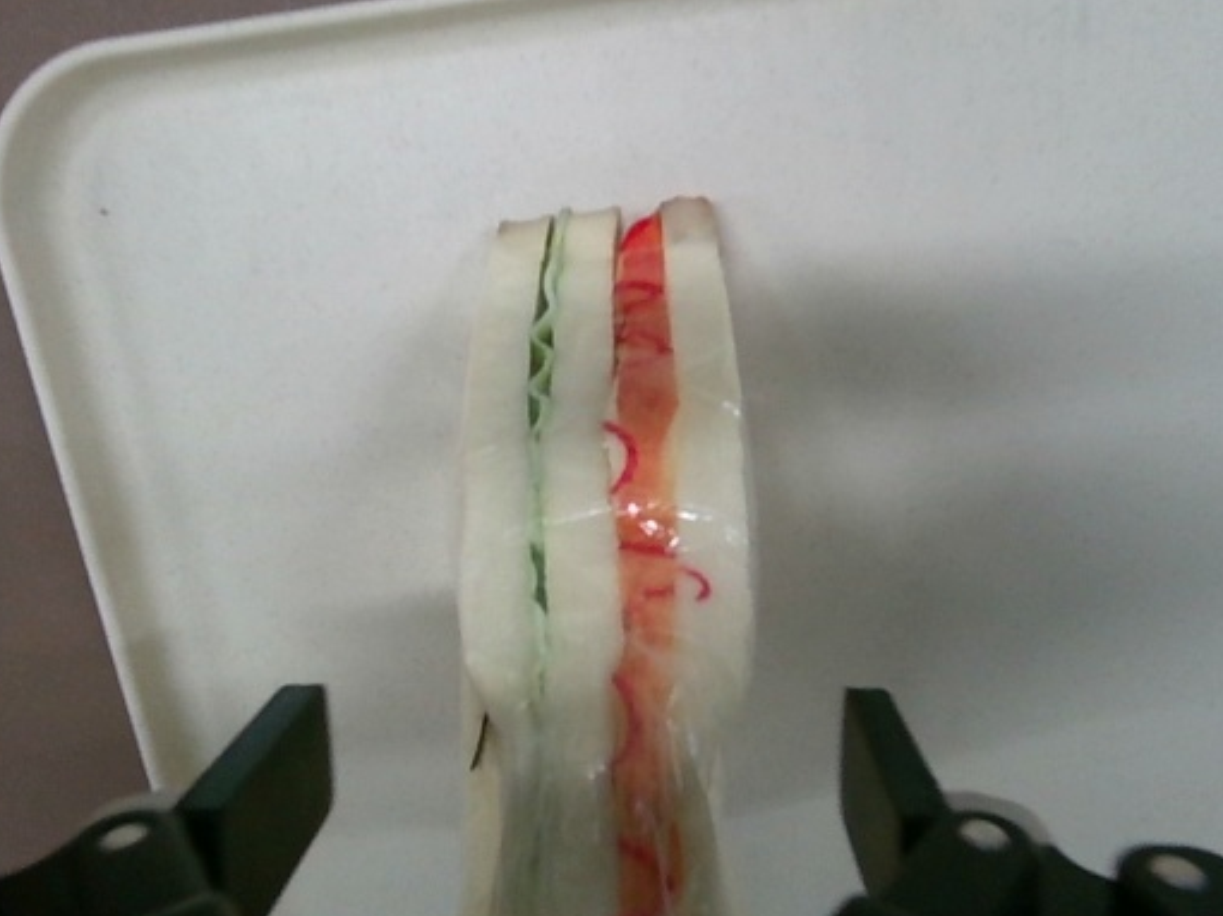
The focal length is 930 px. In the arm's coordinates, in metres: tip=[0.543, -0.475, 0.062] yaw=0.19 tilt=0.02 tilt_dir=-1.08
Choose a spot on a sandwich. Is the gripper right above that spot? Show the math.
Sandwich: at (607, 543)
Spot straight below the gripper: (592, 705)
Gap right in the image ≈ 0.003 m
Gap up in the image ≈ 0.033 m
Image right, in the arm's axes = (cos(yaw), sin(yaw)) = (cos(0.19), sin(0.19)) = (0.982, 0.189)
Image up, in the arm's axes = (-sin(yaw), cos(yaw)) = (-0.189, 0.982)
Move = gap right · image right + gap up · image up = 0.003 · (0.982, 0.189) + 0.033 · (-0.189, 0.982) = (-0.003, 0.033) m
Goal = tip + move = (0.543, -0.475) + (-0.003, 0.033) = (0.540, -0.442) m
Length of the move = √((-0.003)² + 0.033²) = 0.033 m
Lined up (within 0.02 m)? 0.033 ≥ 0.02, so no
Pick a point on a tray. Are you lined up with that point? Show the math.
Tray: at (1039, 183)
Spot straight below the gripper: (592, 705)
Gap right in the image ≈ 0.096 m
Gap up in the image ≈ 0.092 m
Image right, in the arm's axes = (cos(yaw), sin(yaw)) = (cos(0.19), sin(0.19)) = (0.982, 0.189)
Image up, in the arm's axes = (-sin(yaw), cos(yaw)) = (-0.189, 0.982)
Move = gap right · image right + gap up · image up = 0.096 · (0.982, 0.189) + 0.092 · (-0.189, 0.982) = (0.077, 0.108) m
Goal = tip + move = (0.543, -0.475) + (0.077, 0.108) = (0.620, -0.367) m
Length of the move = √(0.077² + 0.108²) = 0.133 m
Lined up (within 0.02 m)? 0.133 ≥ 0.02, so no
